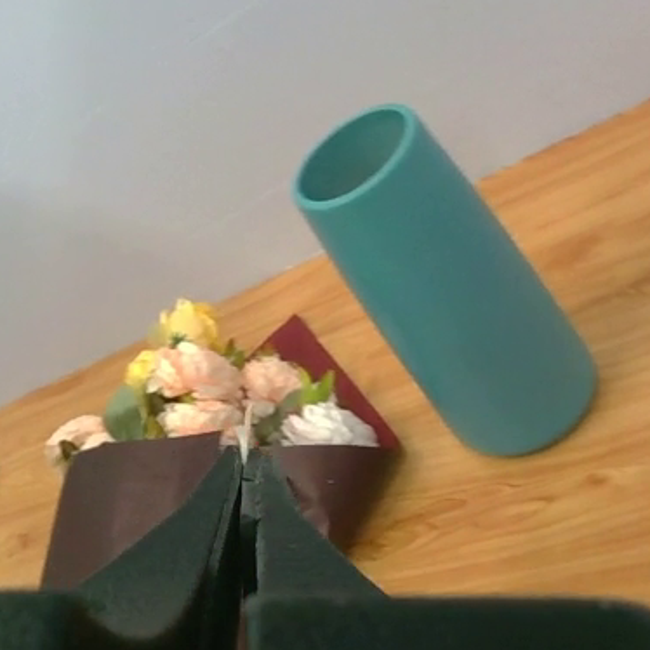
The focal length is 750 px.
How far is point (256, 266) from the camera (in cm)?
76.7
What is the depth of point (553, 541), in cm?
41.2
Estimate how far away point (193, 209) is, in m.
0.722
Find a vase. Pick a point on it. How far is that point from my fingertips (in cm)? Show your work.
Where the fingertips would meet: pixel (250, 466), depth ≈ 14.9 cm
Vase: pixel (442, 280), depth ≈ 36.7 cm
Forward = object depth − fingertip depth = 36.7 − 14.9 = 21.8 cm
Right of the fingertips ≈ 8.5 cm
Down from the fingertips ≈ -6.2 cm
Total distance = √(forward² + right² + down²) = √(21.8² + 8.5² + (-6.2)²) = 24.2 cm
